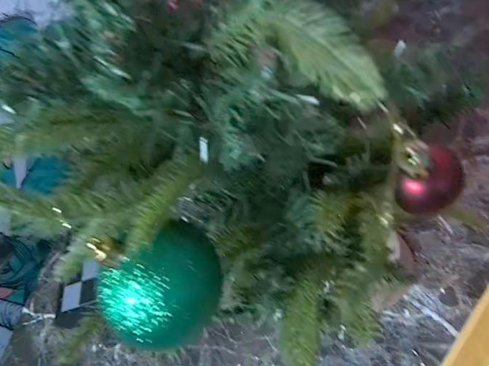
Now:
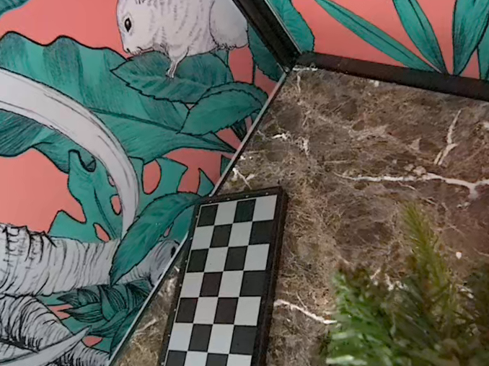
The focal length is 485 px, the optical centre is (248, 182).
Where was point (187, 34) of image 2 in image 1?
[48, 1]
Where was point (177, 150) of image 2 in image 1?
hidden
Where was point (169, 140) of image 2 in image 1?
hidden
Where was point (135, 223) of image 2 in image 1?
[28, 177]
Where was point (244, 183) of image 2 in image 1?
hidden
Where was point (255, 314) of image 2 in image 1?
hidden
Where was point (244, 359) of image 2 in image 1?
hidden
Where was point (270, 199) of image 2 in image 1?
hidden
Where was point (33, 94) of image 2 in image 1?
out of view
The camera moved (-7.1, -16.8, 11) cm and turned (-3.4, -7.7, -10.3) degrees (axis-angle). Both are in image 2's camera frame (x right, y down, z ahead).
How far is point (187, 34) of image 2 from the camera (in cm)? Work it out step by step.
Same point in image 1: (48, 1)
Lens distortion: small, but non-square pixels can throw off triangulation
Depth by eye ≈ 69.3 cm
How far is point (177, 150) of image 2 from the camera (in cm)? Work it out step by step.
Same point in image 1: hidden, so can't triangulate
Depth by eye ≈ 73.7 cm
